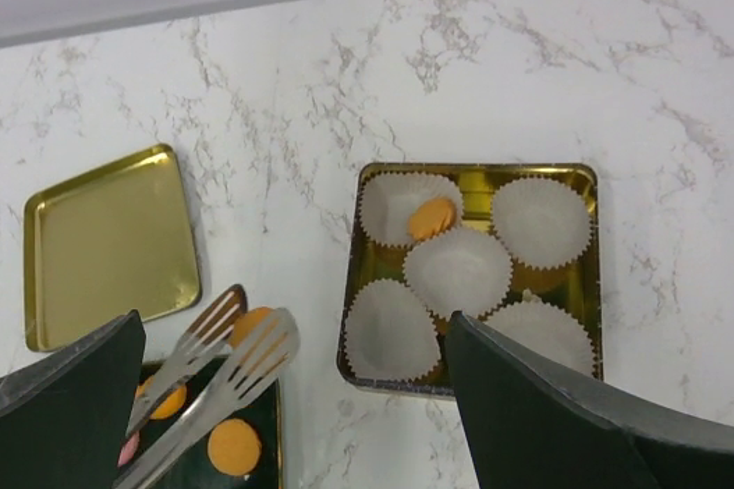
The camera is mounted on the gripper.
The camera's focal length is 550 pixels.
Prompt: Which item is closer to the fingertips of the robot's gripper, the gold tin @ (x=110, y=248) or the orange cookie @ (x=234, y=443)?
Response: The orange cookie.

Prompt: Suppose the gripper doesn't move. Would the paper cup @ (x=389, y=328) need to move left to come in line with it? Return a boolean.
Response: True

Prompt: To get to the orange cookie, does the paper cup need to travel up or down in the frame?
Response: Down.

